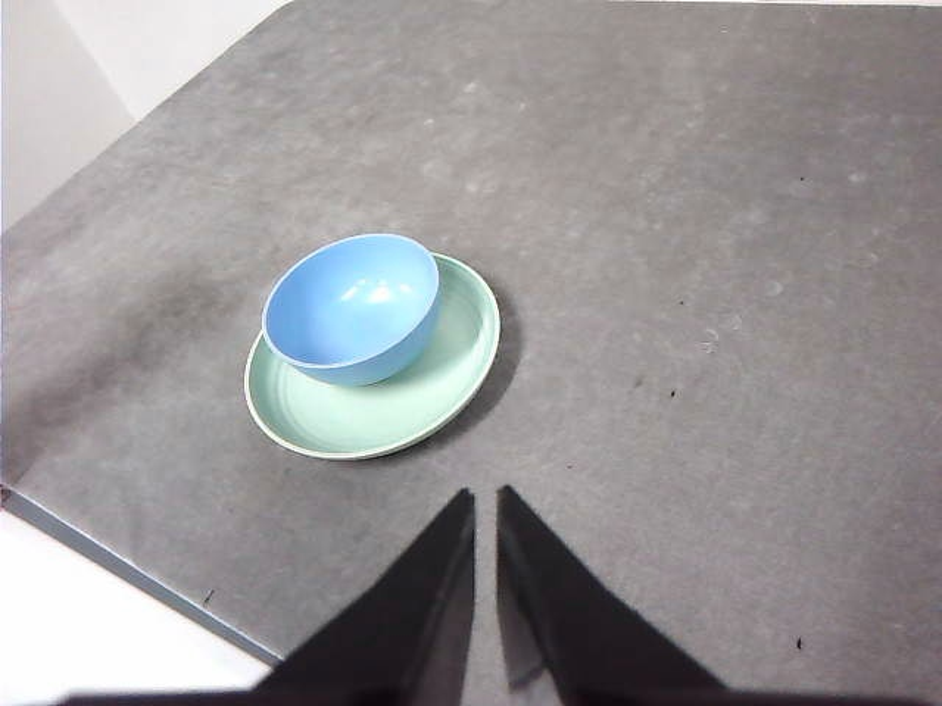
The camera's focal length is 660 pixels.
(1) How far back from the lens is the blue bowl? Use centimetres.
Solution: 53.6 cm
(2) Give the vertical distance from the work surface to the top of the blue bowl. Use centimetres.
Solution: 5.7 cm
